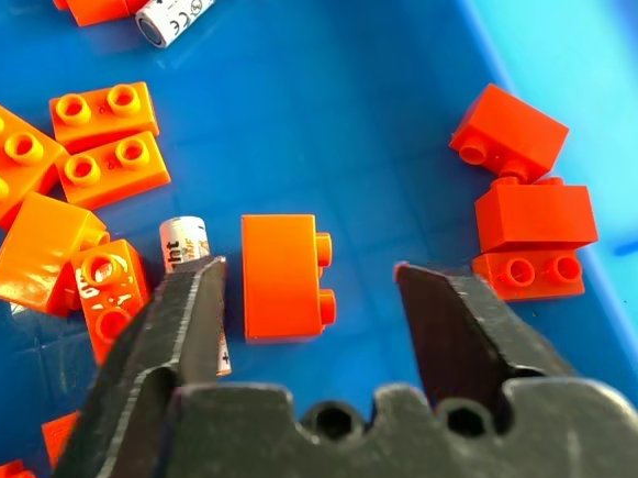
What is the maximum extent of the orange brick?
1.2 inches
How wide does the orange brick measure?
0.7 inches
